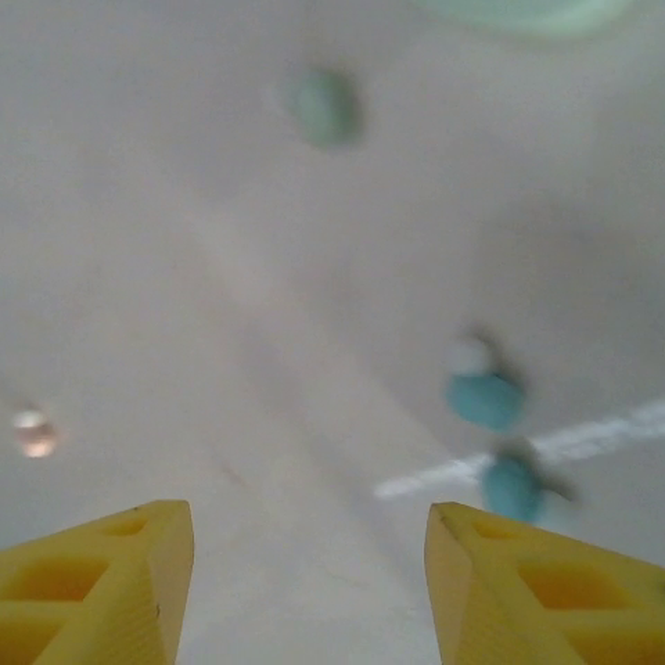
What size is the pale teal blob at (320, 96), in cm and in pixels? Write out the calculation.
Actual size ~ 2.2 cm
Opposite edges: (316, 69), (329, 145)
Size in pixels = sqrt((329 - 316)**2 + (145 - 69)**2) = 77 px
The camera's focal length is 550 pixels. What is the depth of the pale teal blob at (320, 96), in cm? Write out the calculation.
Distance = focal length * actual size / size in pixels = 550 * 2.2 / 77 = 15.7 cm
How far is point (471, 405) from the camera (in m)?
0.156
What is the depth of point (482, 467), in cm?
17.4
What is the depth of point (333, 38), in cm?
15.6
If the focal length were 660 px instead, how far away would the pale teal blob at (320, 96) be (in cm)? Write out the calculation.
Distance = focal length * actual size / size in pixels = 660 * 2.2 / 77 = 18.9 cm
